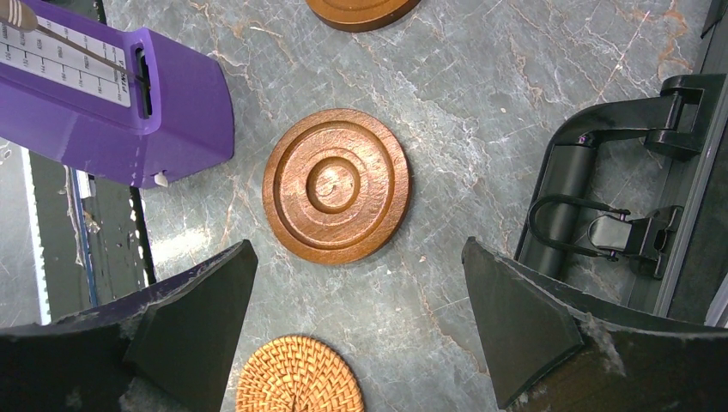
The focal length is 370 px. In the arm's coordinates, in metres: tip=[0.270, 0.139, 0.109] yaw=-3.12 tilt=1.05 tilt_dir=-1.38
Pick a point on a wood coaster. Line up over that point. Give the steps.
Wood coaster: at (337, 172)
Going straight down, the gripper lands at: (404, 252)
Offset right in the picture: about -0.046 m
Offset up in the picture: about 0.057 m
Picture right, in the arm's axes = (cos(yaw), sin(yaw)) = (cos(-3.12), sin(-3.12)) = (-1.000, -0.022)
Picture up, in the arm's axes = (-sin(yaw), cos(yaw)) = (0.022, -1.000)
Move = offset right * picture right + offset up * picture up = -0.046 * (-1.000, -0.022) + 0.057 * (0.022, -1.000) = (0.047, -0.056) m
Goal = tip + move = (0.270, 0.139) + (0.047, -0.056) = (0.317, 0.083) m
Length of the move = sqrt(0.047^2 + (-0.056)^2) = 0.073 m
Lined up already (within 0.02 m)? 0.073 >= 0.02, so no
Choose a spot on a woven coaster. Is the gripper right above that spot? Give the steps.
Woven coaster: at (296, 378)
Going straight down, the gripper lands at: (404, 252)
Offset right in the picture: about -0.076 m
Offset up in the picture: about -0.086 m
Picture right, in the arm's axes = (cos(yaw), sin(yaw)) = (cos(-3.12), sin(-3.12)) = (-1.000, -0.022)
Picture up, in the arm's axes = (-sin(yaw), cos(yaw)) = (0.022, -1.000)
Move = offset right * picture right + offset up * picture up = -0.076 * (-1.000, -0.022) + (-0.086) * (0.022, -1.000) = (0.074, 0.088) m
Goal = tip + move = (0.270, 0.139) + (0.074, 0.088) = (0.344, 0.227) m
Length of the move = sqrt(0.074^2 + 0.088^2) = 0.115 m
Lined up (within 0.02 m)? 0.115 >= 0.02, so no
